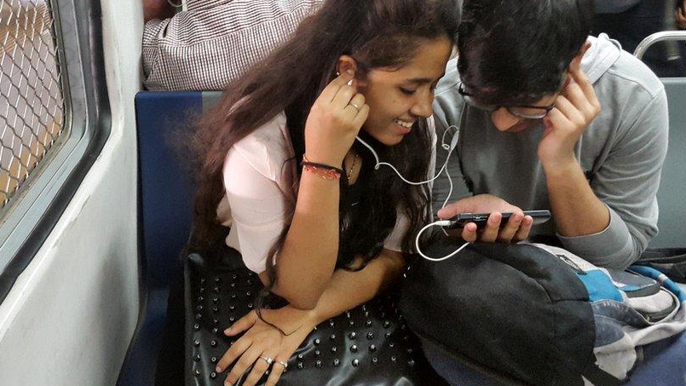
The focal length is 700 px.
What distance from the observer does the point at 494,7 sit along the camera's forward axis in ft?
3.71

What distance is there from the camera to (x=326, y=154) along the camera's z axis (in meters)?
1.16

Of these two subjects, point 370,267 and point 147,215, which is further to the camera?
point 147,215

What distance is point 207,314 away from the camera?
1281mm

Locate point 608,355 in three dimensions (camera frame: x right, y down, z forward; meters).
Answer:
(0.45, 0.28, 1.19)

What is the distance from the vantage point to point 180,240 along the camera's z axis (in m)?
1.78

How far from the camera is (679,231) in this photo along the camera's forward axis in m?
1.85

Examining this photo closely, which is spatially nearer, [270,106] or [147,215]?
[270,106]

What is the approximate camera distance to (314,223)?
1.20 m

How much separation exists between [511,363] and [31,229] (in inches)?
31.7

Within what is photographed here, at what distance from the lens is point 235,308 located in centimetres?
130

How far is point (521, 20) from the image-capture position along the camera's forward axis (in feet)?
3.64

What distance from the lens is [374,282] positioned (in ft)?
4.49

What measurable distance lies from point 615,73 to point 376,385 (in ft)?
2.49

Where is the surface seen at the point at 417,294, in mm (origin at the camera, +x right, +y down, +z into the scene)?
(134, 181, 1260)

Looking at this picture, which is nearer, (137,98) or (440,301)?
(440,301)

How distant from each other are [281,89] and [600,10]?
5.23 feet

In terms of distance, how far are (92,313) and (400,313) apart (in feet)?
1.88

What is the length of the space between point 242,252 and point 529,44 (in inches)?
23.9

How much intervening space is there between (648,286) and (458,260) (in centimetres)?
37

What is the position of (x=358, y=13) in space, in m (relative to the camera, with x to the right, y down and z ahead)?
(0.03, -0.29, 1.15)
